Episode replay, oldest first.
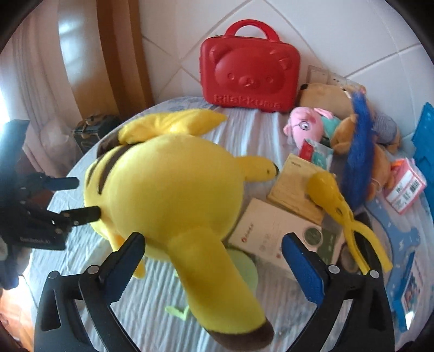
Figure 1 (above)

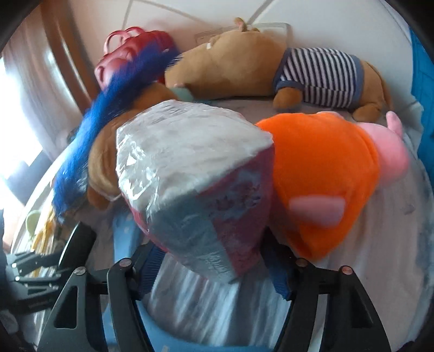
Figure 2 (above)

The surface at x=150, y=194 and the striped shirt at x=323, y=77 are 30 cm apart.
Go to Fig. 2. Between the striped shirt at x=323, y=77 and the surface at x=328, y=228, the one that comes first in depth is the surface at x=328, y=228.
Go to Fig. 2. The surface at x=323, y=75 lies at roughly 18 cm from the camera.
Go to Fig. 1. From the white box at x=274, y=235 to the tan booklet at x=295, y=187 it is 9 cm.
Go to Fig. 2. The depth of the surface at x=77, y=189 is 18 cm.
